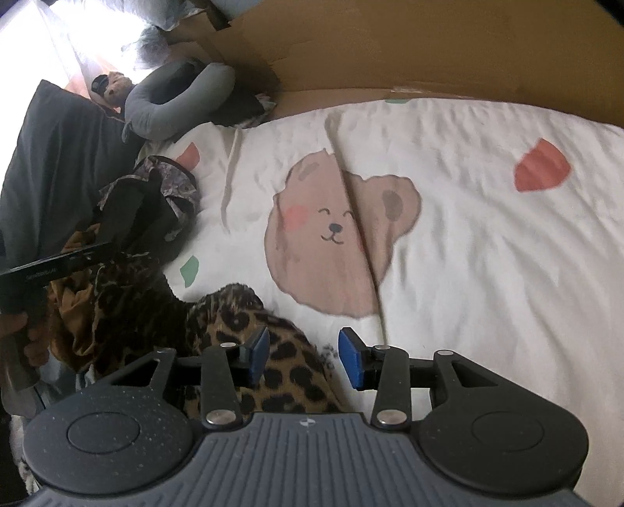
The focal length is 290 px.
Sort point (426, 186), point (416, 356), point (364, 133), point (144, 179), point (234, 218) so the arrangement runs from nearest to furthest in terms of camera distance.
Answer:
point (416, 356) → point (426, 186) → point (364, 133) → point (234, 218) → point (144, 179)

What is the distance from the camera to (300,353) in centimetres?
19.6

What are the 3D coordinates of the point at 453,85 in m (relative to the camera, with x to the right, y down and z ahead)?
(0.201, -0.234, 0.306)

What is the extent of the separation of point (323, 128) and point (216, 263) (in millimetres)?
235

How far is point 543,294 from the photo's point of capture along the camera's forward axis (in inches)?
6.07

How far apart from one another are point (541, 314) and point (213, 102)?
0.631 meters

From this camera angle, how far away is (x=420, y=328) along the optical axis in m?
0.197

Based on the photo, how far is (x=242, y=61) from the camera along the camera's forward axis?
1.757ft

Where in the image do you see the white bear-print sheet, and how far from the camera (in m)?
(468, 242), 0.207 m

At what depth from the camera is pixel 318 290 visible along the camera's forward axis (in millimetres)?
263

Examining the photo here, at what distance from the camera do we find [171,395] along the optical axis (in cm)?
6.4

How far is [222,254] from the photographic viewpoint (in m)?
0.363

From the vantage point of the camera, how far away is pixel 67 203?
52.7cm

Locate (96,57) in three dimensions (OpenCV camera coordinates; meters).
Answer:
(-0.598, -0.570, 0.502)

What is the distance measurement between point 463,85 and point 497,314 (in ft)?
1.002

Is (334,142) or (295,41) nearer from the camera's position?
(334,142)

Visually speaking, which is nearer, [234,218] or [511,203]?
[511,203]

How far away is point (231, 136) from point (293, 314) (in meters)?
0.387
